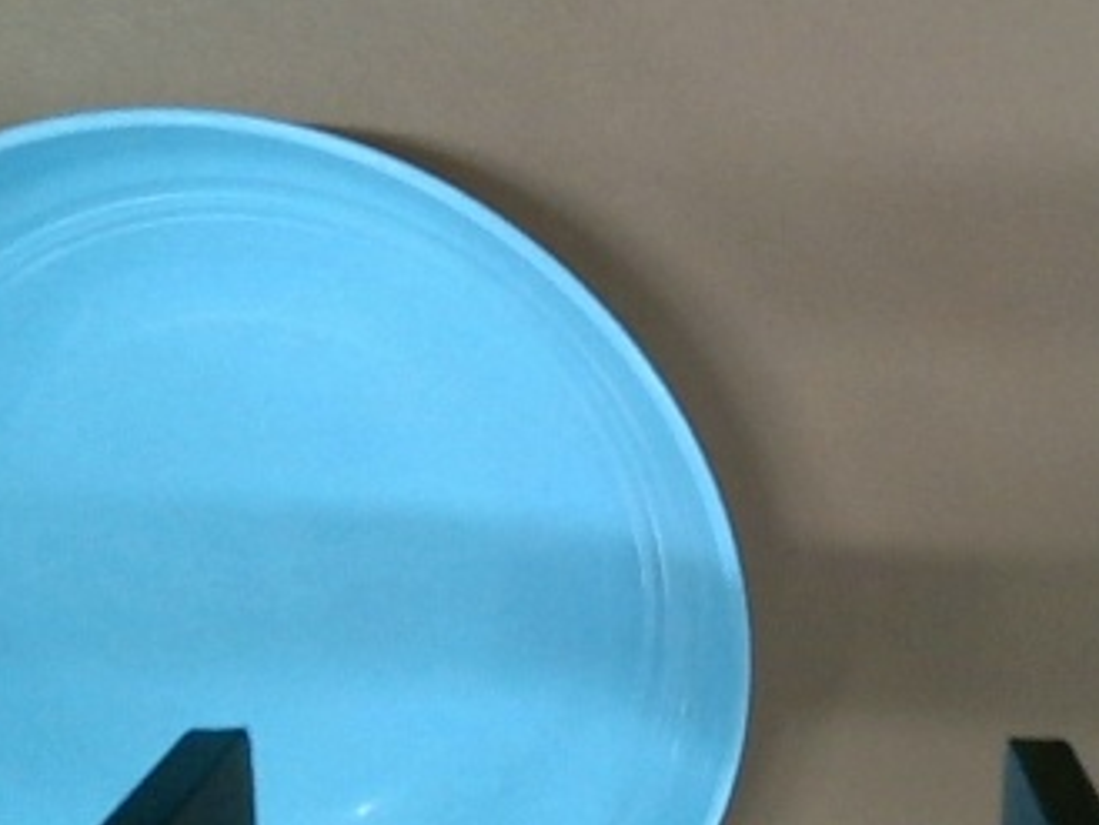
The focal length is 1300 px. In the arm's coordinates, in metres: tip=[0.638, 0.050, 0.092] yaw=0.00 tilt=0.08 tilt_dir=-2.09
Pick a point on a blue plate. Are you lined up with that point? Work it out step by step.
Blue plate: pixel (151, 425)
Where the gripper would land: (680, 538)
Error right in the picture: about -0.103 m
Error up in the picture: about 0.021 m
Picture right, in the arm's axes = (cos(yaw), sin(yaw)) = (cos(0.00), sin(0.00)) = (1.000, 0.000)
Picture up, in the arm's axes = (-sin(yaw), cos(yaw)) = (0.000, 1.000)
Move = error right * picture right + error up * picture up = -0.103 * (1.000, 0.000) + 0.021 * (0.000, 1.000) = (-0.103, 0.021) m
Goal = tip + move = (0.638, 0.050) + (-0.103, 0.021) = (0.535, 0.071) m
Distance to move = sqrt((-0.103)^2 + 0.021^2) = 0.105 m
Lined up (within 0.02 m)? 0.105 >= 0.02, so no
